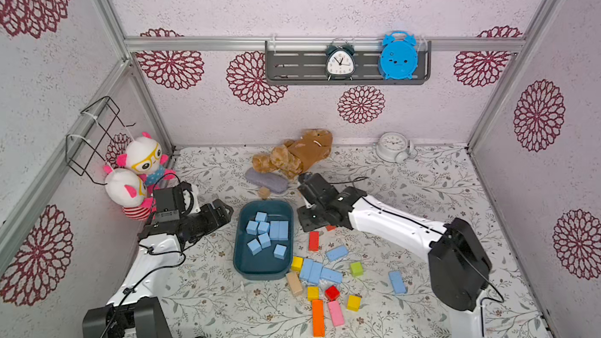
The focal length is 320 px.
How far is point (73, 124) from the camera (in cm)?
77.2
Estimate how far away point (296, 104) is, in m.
1.139
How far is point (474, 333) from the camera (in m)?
0.585
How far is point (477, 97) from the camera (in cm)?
111.9
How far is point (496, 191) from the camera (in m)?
1.138
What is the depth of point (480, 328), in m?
0.595
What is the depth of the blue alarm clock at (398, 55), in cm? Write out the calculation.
Actual size ≈ 10.9 cm
Edges: (379, 55), (418, 55)
Size in the image = 418 - 379 = 39 px
Depth = focal length * actual size / size in the image = 320 * 10.9 / 39 = 89.4 cm
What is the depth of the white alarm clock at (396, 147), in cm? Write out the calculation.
Actual size ≈ 14.3 cm
Edges: (376, 147), (415, 147)
Size in the image = 415 - 376 = 39 px
Depth = focal length * actual size / size in the image = 320 * 14.3 / 39 = 117.3 cm
